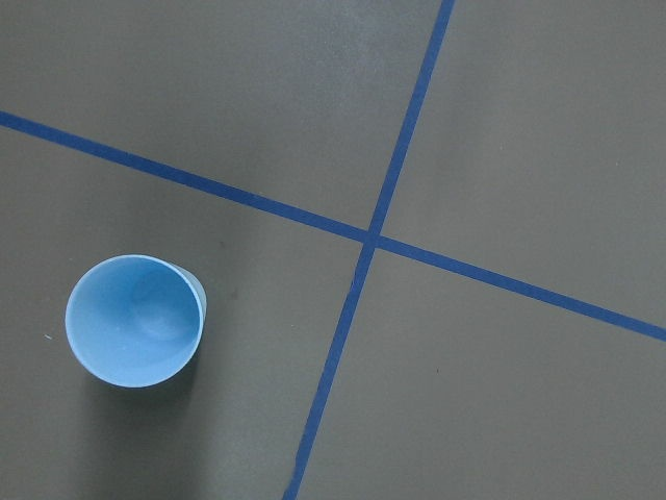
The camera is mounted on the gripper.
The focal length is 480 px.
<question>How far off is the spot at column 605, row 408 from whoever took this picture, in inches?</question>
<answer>16.0 inches, roughly.</answer>
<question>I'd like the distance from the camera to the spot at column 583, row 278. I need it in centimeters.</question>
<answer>About 40.3 centimeters.</answer>
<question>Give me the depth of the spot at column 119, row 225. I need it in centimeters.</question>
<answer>It's roughly 36.2 centimeters from the lens.</answer>
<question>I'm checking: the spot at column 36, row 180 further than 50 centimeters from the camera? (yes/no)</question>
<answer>no</answer>
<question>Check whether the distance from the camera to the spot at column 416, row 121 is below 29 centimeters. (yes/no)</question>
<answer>no</answer>
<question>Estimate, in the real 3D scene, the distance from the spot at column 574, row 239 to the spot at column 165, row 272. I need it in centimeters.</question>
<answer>Around 33.3 centimeters, point to point.</answer>
